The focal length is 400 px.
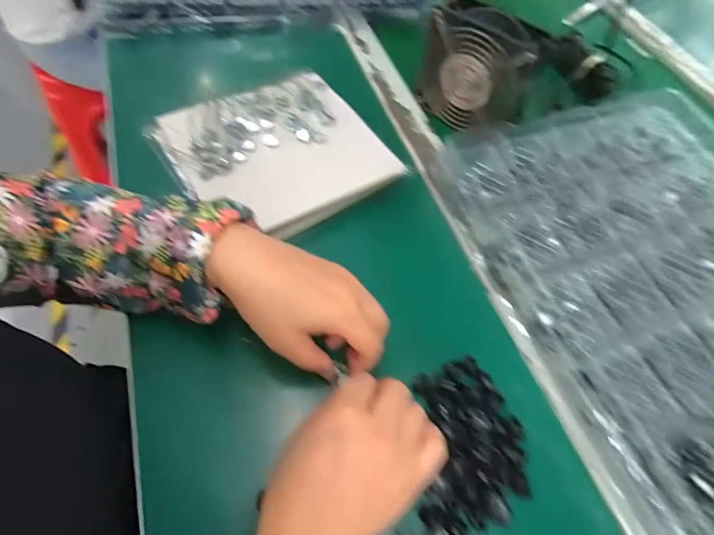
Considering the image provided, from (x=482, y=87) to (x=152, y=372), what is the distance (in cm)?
41.8

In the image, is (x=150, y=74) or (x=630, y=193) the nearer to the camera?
(x=630, y=193)

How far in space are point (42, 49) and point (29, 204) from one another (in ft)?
2.85

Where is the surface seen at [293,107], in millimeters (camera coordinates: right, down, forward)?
(-70, -175, 441)

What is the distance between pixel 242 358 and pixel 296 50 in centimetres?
44.2

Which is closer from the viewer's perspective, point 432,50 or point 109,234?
point 109,234

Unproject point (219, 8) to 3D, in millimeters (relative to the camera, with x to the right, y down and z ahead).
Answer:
(-179, -337, 525)

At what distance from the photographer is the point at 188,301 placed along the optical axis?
264 millimetres

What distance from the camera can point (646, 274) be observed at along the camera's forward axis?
1.161 ft

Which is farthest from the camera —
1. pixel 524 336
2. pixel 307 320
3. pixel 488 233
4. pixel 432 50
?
pixel 432 50

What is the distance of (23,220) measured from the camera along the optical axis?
26.0 centimetres

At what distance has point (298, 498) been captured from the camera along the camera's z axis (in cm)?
21.6

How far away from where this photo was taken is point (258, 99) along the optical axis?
17.70 inches

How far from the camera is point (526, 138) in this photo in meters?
0.41

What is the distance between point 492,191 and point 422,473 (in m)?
0.24

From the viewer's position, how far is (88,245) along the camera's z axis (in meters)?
0.28

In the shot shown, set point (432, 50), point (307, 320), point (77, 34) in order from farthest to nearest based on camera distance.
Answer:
point (77, 34), point (432, 50), point (307, 320)

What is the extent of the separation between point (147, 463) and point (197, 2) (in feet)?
1.80

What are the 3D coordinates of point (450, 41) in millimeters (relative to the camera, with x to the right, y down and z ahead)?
(98, -236, 423)

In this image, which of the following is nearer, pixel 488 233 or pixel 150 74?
pixel 488 233

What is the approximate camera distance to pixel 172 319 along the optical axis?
12.69 inches

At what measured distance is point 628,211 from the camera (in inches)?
15.24

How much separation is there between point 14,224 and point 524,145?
0.42m
